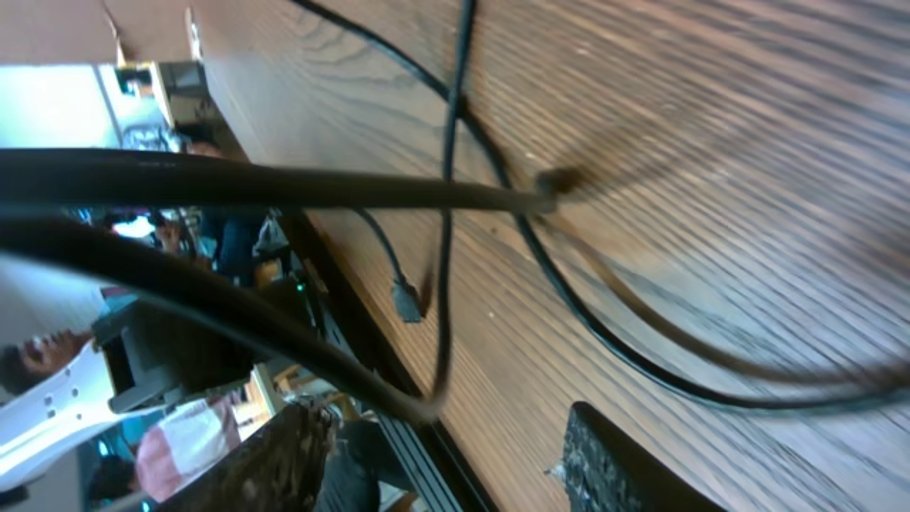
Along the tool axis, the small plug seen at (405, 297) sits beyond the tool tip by 16.9 cm.
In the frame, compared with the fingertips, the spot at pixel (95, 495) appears lower.
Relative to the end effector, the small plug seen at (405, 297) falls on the left.
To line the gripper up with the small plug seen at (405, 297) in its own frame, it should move 2.8 cm left and 6.8 cm down.
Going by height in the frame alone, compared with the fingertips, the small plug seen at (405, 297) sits higher.
